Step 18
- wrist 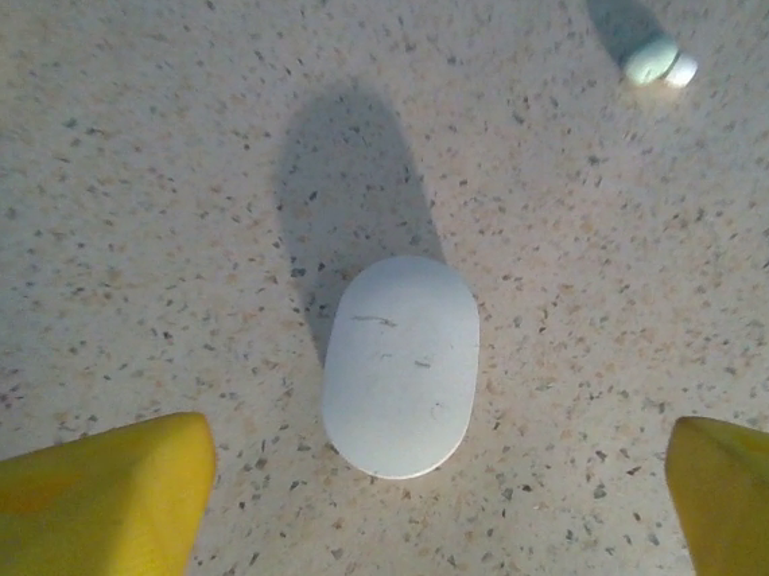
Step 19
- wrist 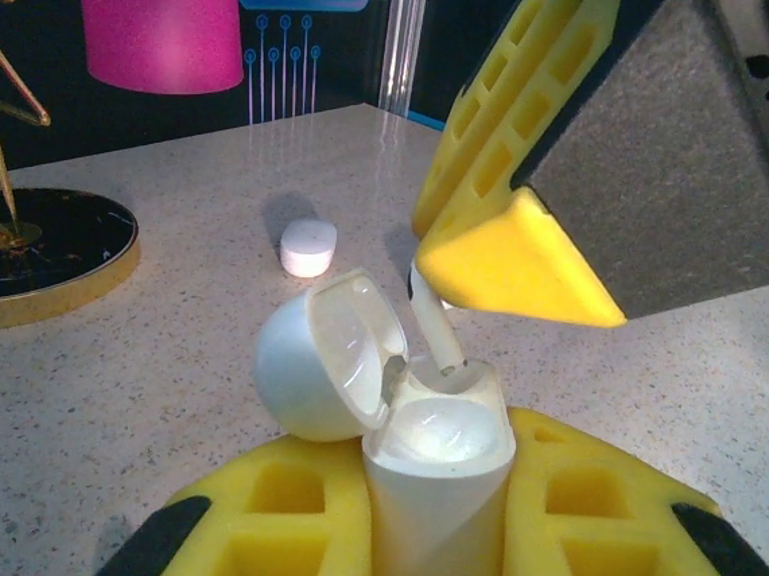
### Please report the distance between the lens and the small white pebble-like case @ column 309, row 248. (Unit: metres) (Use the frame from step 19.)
0.396

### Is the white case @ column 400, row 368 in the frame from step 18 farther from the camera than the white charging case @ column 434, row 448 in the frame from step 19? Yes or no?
yes

